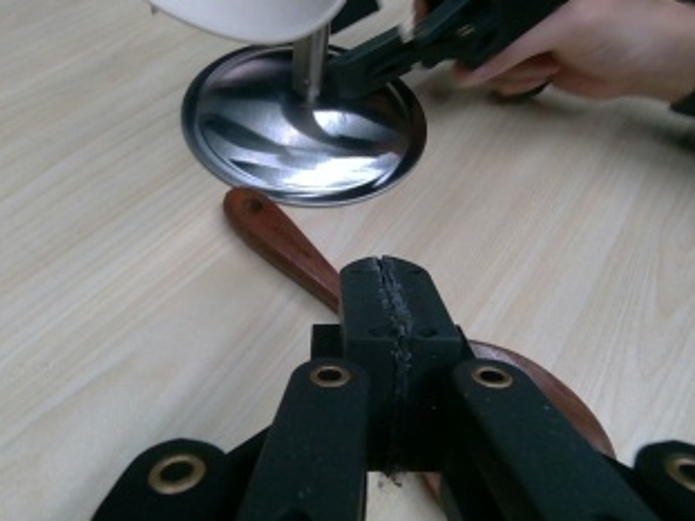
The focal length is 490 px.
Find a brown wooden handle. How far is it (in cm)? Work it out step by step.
Location: (262, 224)
Opposite edges: (270, 263), (300, 233)
Apparent span = sqrt((300 - 270)^2 + (263 - 233)^2) = 42 px
Physical span ≈ 2.0 cm
Distance = focal length * physical span / apparent span = 490 * 2.0 / 42 = 23.3 cm
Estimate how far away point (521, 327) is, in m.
0.235
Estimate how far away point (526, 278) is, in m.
0.252
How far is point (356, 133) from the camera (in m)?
0.288
